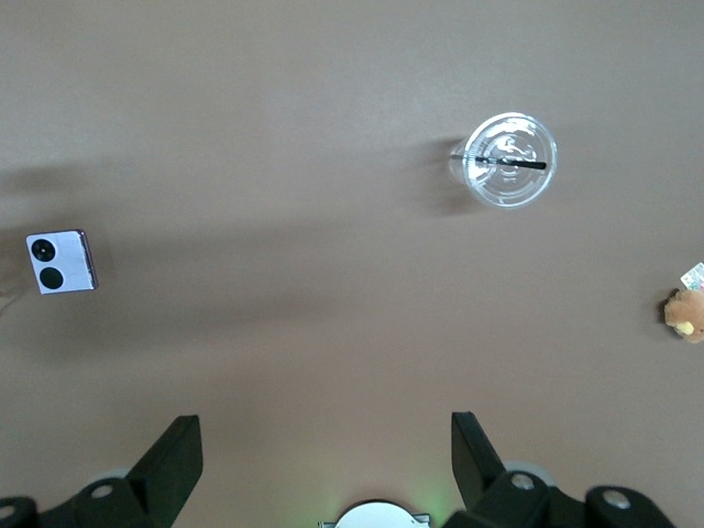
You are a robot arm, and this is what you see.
camera range to the phone near (62,262) = 57.7cm
the spot at (65,161) camera depth = 56.1cm
the spot at (458,493) camera depth = 69.7cm
